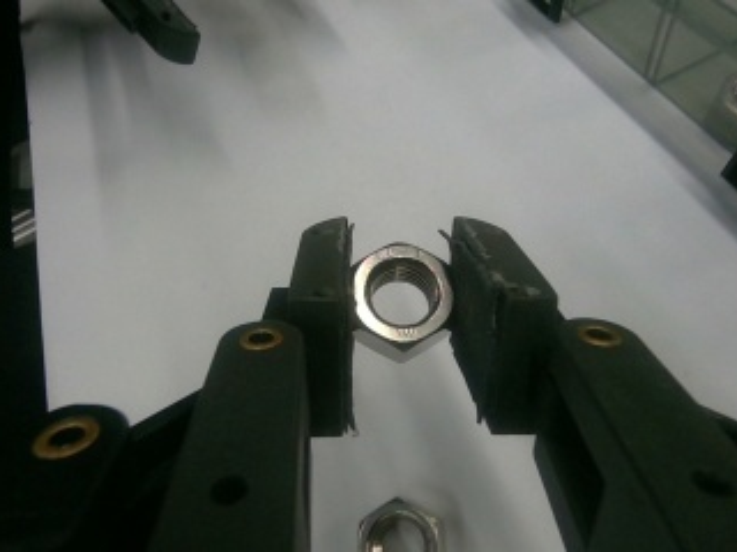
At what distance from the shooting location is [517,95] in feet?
0.635

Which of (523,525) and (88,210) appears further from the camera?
(88,210)

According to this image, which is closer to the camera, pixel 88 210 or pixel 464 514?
pixel 464 514

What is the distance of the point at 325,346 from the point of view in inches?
2.97

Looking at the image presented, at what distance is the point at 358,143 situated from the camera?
0.202 meters

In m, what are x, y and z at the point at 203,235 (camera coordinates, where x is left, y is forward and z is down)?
(0.066, 0.199, -0.016)

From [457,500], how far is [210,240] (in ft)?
0.427

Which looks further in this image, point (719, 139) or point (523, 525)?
point (719, 139)

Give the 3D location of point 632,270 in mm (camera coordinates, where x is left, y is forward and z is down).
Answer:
(-80, 151, -2)

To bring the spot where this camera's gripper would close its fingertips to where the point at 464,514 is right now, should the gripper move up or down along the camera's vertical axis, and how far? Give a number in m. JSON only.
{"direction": "down", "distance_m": 0.057}

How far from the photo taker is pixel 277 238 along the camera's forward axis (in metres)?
0.189

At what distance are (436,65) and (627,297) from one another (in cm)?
12.4

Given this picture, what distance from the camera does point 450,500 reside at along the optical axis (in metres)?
0.134

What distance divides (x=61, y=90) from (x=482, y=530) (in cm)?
29.7

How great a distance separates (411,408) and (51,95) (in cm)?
26.4

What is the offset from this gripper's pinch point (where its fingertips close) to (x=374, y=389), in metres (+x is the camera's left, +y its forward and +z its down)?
(0.006, 0.041, 0.028)

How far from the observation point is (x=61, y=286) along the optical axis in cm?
20.6

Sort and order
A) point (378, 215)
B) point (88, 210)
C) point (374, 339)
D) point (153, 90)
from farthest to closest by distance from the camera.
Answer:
point (153, 90), point (88, 210), point (378, 215), point (374, 339)

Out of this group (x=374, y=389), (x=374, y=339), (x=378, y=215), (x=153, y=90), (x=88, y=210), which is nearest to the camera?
(x=374, y=339)

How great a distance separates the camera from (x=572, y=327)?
74mm

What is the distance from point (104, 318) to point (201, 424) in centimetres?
16.0

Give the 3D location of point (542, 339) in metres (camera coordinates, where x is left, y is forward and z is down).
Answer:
(-0.026, 0.075, 0.009)

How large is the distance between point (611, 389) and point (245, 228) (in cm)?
15.8

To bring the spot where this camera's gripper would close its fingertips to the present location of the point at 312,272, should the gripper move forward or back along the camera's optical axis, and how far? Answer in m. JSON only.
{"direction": "back", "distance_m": 0.029}

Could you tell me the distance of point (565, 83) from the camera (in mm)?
190

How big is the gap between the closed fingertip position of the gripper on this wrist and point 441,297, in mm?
20

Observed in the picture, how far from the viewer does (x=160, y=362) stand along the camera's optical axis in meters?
0.177
